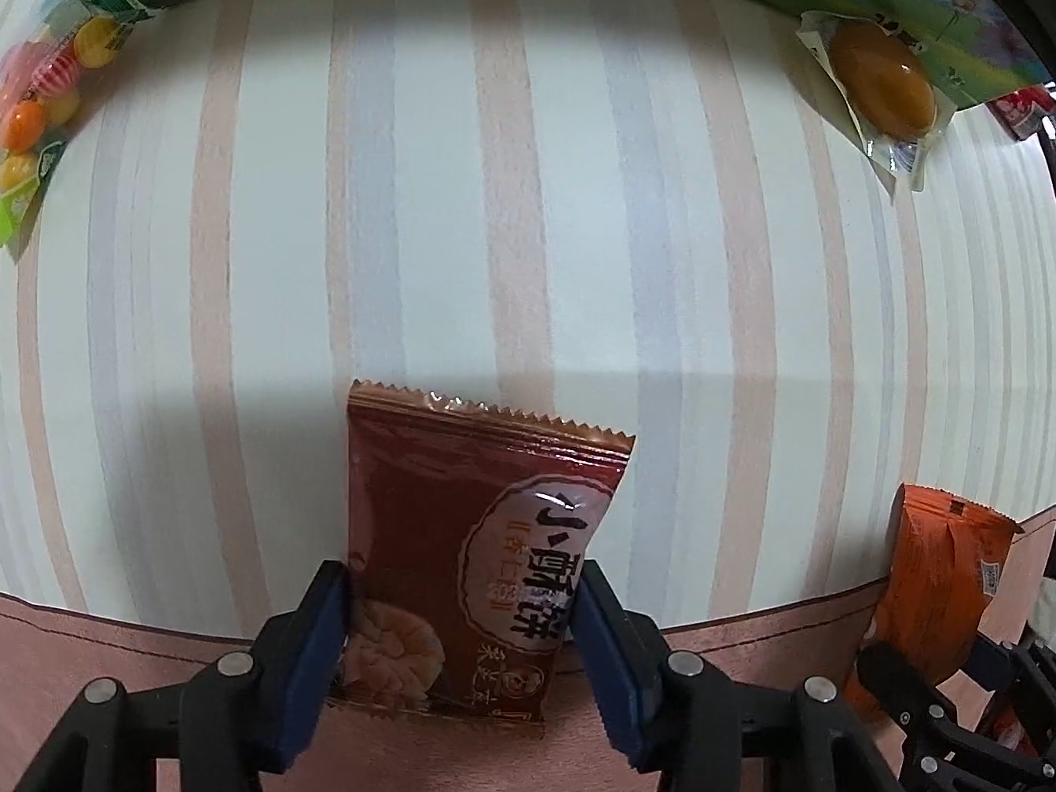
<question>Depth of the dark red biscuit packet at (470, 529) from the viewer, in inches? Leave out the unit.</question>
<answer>4.4</answer>
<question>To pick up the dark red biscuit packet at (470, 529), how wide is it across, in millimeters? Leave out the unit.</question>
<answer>56</answer>
